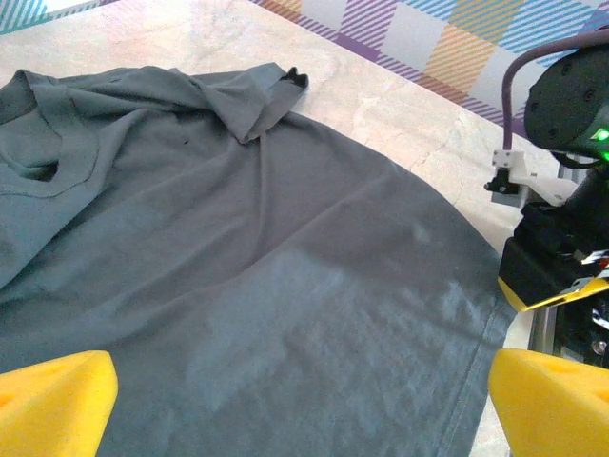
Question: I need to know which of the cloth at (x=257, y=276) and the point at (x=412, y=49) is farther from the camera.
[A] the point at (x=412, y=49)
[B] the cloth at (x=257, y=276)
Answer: A

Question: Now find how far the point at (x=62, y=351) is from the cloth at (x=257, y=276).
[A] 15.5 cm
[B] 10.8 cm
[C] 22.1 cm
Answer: A

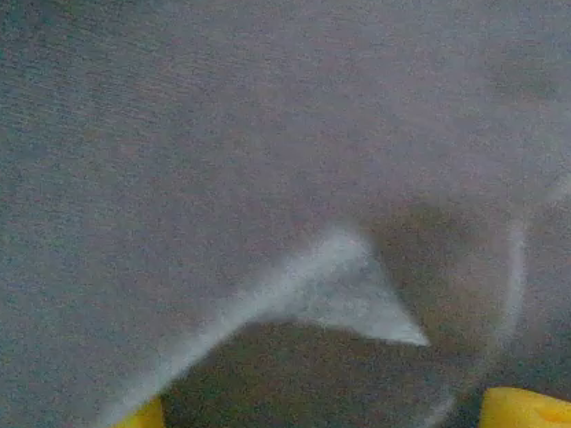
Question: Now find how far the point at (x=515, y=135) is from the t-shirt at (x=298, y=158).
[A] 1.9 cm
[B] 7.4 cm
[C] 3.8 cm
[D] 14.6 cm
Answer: C

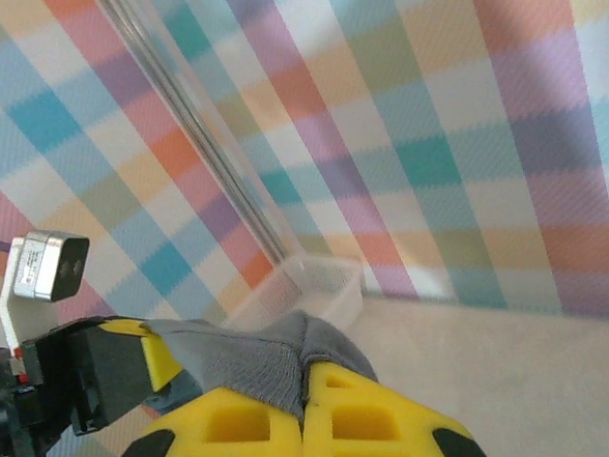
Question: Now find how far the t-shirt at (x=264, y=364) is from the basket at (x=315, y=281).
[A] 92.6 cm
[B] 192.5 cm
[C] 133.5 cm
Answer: A

